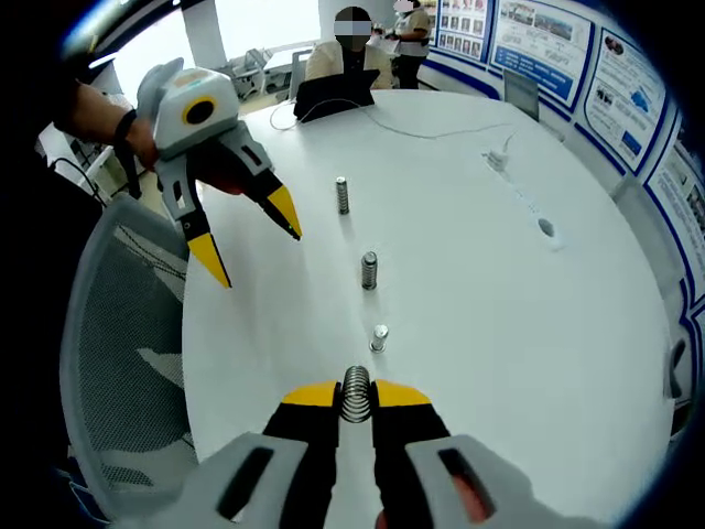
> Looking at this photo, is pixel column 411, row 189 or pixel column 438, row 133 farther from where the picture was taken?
Pixel column 438, row 133
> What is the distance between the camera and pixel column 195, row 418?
7.2 in
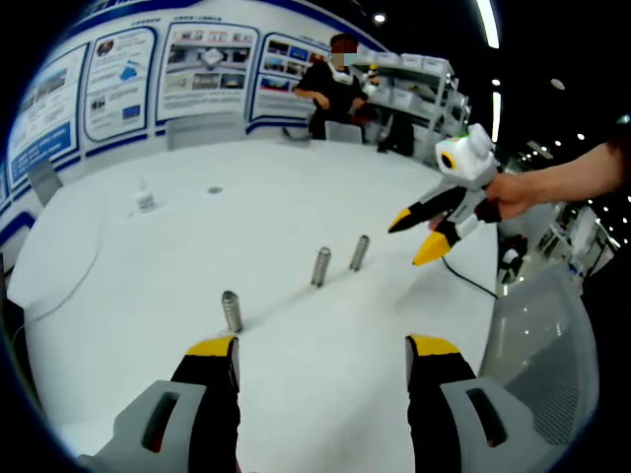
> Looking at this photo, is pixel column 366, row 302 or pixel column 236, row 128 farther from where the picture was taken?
Pixel column 236, row 128
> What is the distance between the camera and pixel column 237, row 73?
57.2 in
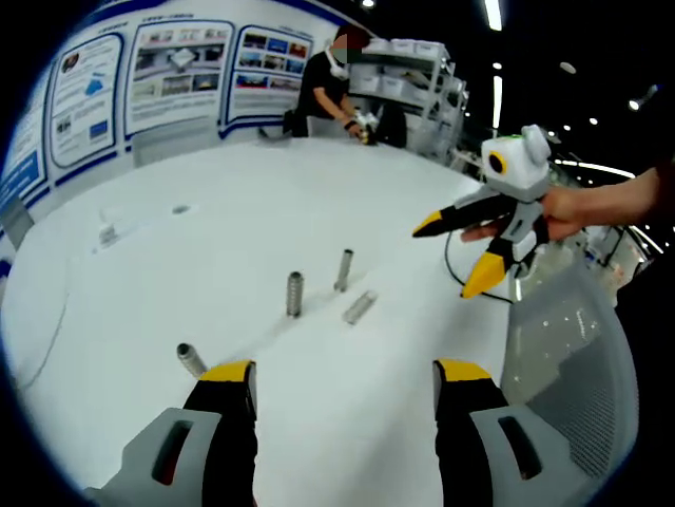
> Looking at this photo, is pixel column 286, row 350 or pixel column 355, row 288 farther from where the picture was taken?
Pixel column 355, row 288
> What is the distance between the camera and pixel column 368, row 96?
80.1 in
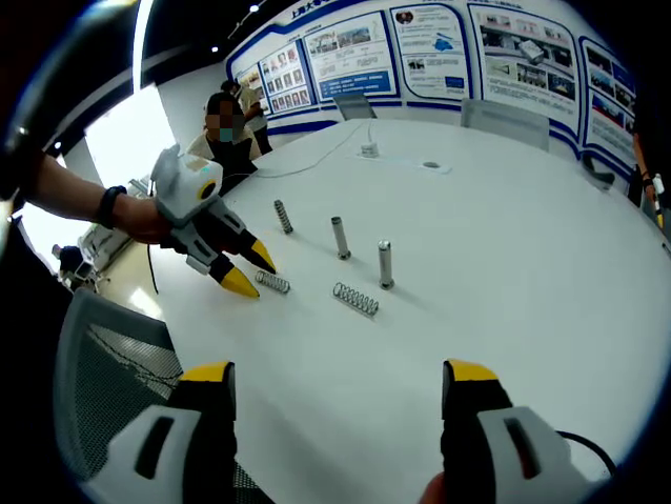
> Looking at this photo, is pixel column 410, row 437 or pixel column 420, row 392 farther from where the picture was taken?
Pixel column 420, row 392
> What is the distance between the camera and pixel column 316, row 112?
102.9 in
